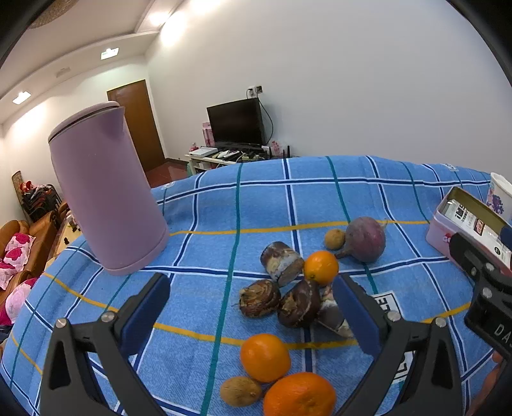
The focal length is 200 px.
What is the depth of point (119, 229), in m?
0.215
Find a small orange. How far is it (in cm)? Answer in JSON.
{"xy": [321, 268], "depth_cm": 16.9}
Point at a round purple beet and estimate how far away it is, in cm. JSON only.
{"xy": [365, 239], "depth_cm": 17.5}
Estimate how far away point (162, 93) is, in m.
2.815
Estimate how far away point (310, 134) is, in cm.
137.6
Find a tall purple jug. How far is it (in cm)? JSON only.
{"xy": [106, 205], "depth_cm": 19.6}
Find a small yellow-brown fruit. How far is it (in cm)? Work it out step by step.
Location: (334, 238)
Endpoints: (334, 228), (334, 250)
Span in pixels = 250 - 228 = 22 px
True span ≈ 2.5 cm
Distance = focal length × true span / span in pixels = 200 × 2.5 / 22 = 22.7 cm
